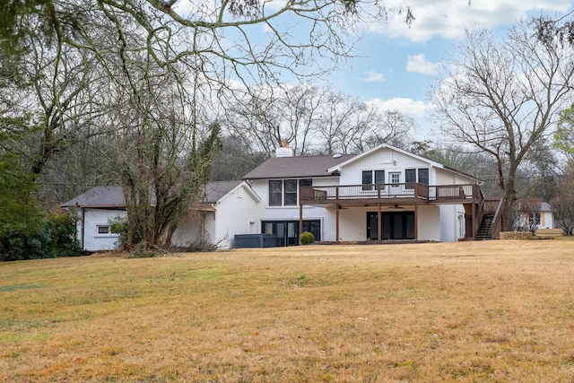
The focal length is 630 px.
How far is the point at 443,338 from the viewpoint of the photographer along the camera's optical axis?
7391 millimetres

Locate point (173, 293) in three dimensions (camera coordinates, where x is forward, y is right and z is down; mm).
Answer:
(12281, -2227, 2007)

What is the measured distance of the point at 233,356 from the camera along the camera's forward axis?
22.9 ft

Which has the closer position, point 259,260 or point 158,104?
point 158,104

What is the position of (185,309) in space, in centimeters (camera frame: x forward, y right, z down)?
(1043, -170, 196)

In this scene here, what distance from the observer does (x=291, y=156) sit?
142 feet

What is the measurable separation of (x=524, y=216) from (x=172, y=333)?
3906 centimetres

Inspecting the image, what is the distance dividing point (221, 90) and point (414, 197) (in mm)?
24759

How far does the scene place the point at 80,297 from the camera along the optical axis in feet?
40.6

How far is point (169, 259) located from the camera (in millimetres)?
21203

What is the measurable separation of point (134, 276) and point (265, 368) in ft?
31.8

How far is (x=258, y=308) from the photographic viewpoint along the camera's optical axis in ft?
33.5

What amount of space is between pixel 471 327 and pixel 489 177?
1630 inches

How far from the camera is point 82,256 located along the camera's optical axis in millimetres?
31531

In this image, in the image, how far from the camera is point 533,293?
405 inches

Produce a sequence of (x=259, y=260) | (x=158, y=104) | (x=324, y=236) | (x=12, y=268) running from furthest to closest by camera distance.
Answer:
(x=324, y=236), (x=12, y=268), (x=259, y=260), (x=158, y=104)

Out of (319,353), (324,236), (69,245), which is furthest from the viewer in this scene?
(324,236)

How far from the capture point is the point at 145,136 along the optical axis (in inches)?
741

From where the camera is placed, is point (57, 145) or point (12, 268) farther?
point (12, 268)

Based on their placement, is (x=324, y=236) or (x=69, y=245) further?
(x=324, y=236)

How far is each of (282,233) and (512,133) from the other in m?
14.6

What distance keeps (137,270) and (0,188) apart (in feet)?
21.1

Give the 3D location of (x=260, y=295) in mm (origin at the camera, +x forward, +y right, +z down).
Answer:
(11578, -490, 1926)
